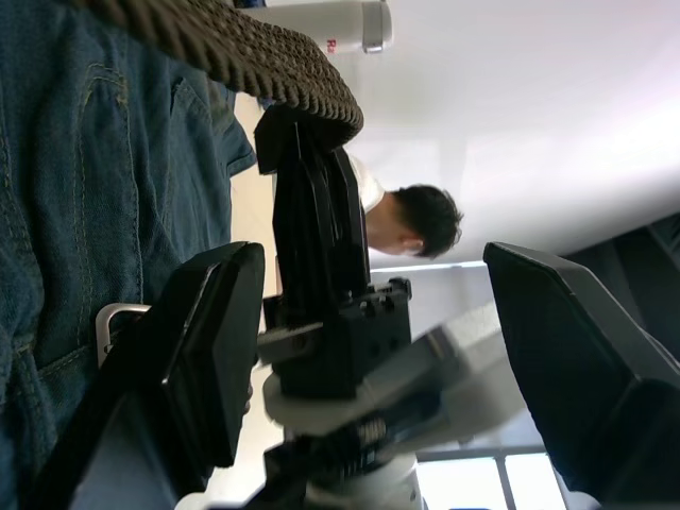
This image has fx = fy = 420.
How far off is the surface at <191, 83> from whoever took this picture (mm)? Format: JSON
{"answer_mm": 350}

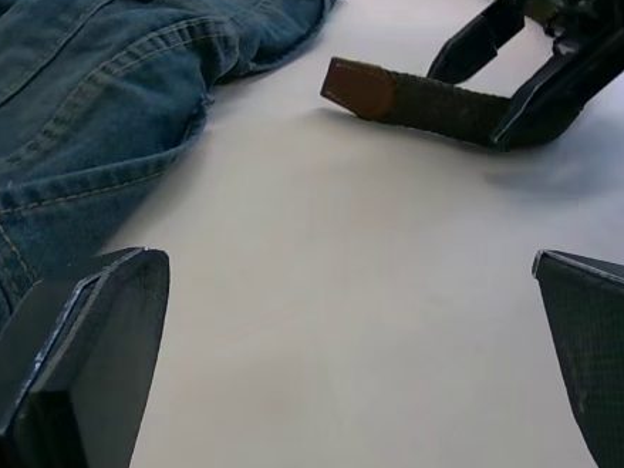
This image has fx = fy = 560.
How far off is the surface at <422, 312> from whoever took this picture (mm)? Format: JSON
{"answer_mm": 219}

